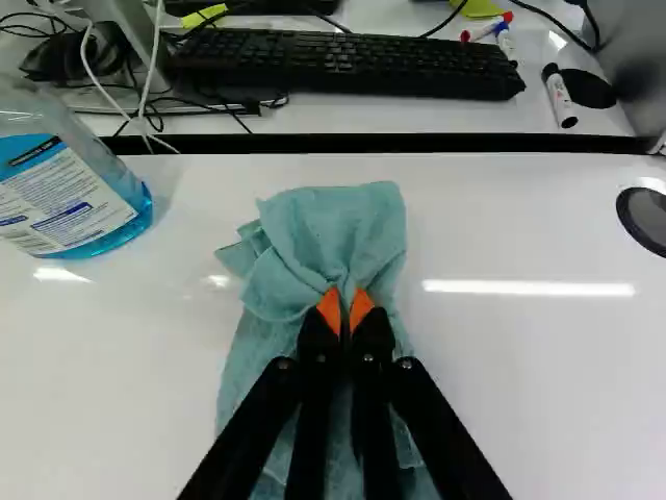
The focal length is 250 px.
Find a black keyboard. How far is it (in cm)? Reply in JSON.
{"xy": [313, 61], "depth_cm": 30.6}
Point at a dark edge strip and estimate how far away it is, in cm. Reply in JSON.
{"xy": [225, 143], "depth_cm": 29.6}
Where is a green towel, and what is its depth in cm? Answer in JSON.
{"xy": [315, 239], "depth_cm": 17.7}
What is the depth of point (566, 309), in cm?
21.0
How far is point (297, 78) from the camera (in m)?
0.309
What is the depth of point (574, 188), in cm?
26.7
